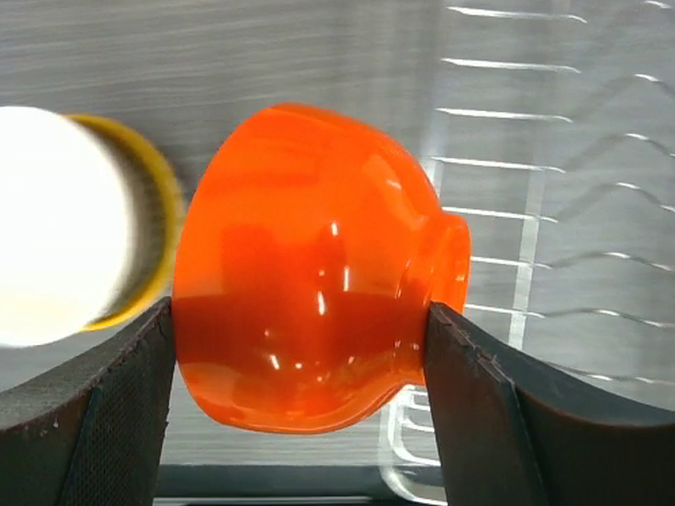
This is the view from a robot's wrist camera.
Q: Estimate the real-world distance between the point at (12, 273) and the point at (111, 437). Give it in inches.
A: 7.5 inches
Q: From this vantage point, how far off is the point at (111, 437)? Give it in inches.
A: 3.7 inches
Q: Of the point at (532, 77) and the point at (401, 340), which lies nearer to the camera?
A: The point at (401, 340)
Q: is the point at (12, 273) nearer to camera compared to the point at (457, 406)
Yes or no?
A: No
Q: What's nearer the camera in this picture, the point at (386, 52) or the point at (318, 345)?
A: The point at (318, 345)
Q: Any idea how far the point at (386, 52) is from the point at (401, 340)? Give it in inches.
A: 10.4 inches
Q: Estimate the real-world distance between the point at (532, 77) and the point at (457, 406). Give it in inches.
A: 11.4 inches
